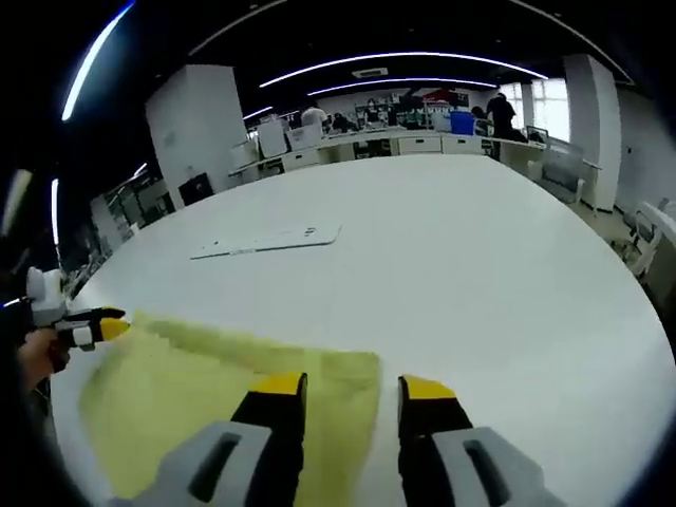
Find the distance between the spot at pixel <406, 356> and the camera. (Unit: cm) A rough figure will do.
14 cm
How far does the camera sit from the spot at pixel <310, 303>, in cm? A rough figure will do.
20 cm
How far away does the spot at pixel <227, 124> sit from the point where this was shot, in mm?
2196 mm
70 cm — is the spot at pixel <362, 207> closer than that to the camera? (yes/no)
yes
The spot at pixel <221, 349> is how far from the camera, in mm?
166 mm
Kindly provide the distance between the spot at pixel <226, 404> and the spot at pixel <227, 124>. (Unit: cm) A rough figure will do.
333 cm
